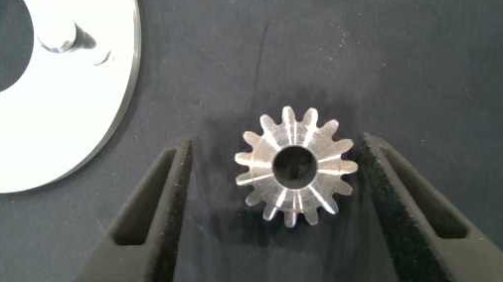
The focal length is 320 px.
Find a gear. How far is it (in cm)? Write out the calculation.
Pixel: (294, 162)
Opposite edges: (282, 210), (314, 109)
Apparent size = √((314 - 282)² + (210 - 109)²) = 106 px
True size ≈ 3.7 cm
Distance from the camera = focal length × true size / apparent size = 320 × 3.7 / 106 = 11.2 cm
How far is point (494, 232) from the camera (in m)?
0.128
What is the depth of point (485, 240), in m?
0.076
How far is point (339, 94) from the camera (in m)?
0.130
